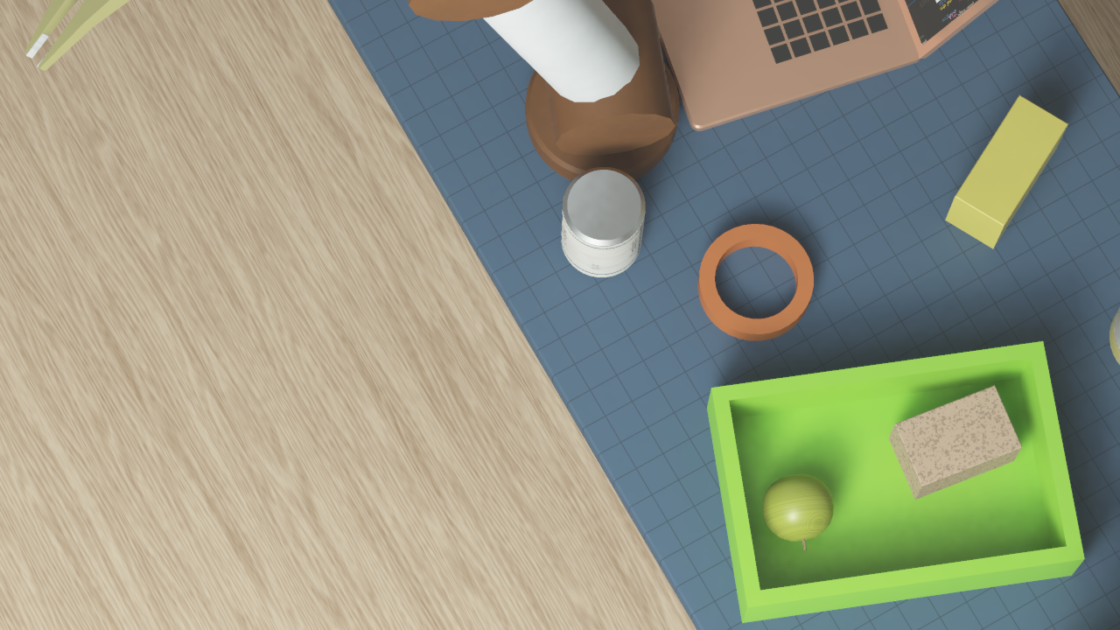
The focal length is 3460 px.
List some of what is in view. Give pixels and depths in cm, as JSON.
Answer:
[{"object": "can", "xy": [603, 221], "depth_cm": 307.6}]

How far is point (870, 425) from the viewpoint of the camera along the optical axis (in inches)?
123.60

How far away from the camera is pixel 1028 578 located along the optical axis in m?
3.09

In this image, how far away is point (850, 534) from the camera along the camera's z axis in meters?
3.11

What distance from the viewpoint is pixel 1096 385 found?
3.15 meters

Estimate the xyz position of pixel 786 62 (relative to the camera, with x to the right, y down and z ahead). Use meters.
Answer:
(0.211, -0.235, 3.222)

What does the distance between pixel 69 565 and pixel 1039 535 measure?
3.931ft

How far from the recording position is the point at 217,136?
3.94 metres

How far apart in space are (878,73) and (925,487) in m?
0.41

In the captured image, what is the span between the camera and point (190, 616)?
12.459 ft

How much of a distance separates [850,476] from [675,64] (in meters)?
0.42

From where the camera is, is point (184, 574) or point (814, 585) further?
point (184, 574)

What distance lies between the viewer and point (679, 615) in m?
3.80

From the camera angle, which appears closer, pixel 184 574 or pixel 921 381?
pixel 921 381

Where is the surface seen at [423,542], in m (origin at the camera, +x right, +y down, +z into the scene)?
(-0.151, 0.252, 3.822)

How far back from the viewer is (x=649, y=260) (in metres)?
3.18

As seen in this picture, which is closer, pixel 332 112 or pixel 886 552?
pixel 886 552

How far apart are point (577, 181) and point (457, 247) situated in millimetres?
839
